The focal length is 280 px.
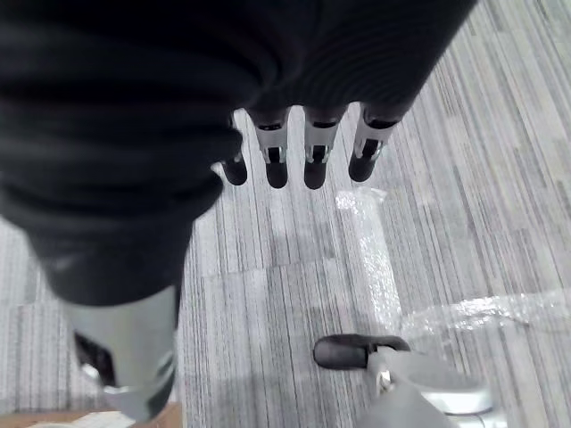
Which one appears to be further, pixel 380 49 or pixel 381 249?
pixel 381 249

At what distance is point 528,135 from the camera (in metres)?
0.61

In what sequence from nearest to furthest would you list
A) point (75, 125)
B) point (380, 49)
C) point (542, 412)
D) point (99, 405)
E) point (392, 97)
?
point (75, 125) → point (380, 49) → point (392, 97) → point (542, 412) → point (99, 405)

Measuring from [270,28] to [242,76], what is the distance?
10mm

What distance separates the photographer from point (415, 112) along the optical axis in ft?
2.13

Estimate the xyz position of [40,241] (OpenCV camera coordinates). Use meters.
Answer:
(-0.055, 0.003, 0.067)

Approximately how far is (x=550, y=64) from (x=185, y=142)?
3.094 feet

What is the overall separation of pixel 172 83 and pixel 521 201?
0.75 m

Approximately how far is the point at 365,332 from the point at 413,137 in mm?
439

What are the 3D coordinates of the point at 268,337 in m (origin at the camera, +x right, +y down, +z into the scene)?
(-0.008, 0.229, 0.587)

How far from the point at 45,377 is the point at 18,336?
121mm

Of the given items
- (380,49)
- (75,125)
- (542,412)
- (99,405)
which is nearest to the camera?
(75,125)

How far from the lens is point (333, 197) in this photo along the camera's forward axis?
0.62 metres

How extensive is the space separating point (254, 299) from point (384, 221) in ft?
1.06

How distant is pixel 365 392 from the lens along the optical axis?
0.55 meters

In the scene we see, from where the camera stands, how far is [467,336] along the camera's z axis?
536 millimetres

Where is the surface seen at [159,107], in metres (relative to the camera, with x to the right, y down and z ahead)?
(-0.022, -0.023, 0.054)

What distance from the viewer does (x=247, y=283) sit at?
61.3 centimetres

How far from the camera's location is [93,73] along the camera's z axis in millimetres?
46

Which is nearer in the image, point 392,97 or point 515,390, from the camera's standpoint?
point 392,97

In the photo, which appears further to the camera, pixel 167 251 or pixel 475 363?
pixel 475 363

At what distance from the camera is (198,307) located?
0.62m

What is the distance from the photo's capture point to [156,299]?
0.265 ft
